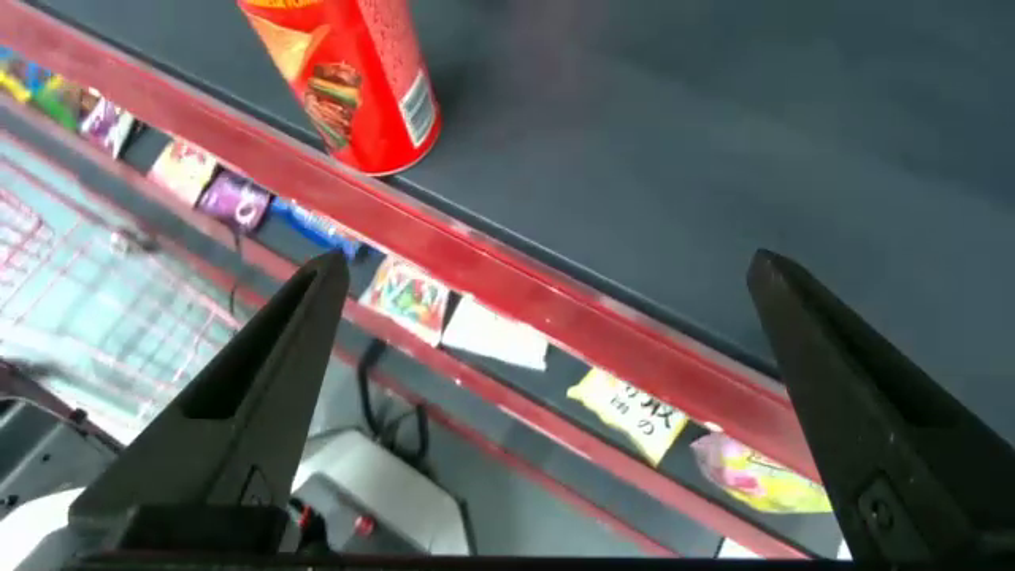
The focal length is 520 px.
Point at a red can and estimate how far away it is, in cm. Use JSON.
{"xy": [343, 46], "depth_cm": 20.2}
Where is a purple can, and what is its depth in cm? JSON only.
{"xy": [233, 200], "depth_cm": 76.7}
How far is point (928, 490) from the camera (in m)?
0.069
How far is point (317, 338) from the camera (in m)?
0.105
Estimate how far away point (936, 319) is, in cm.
22.8
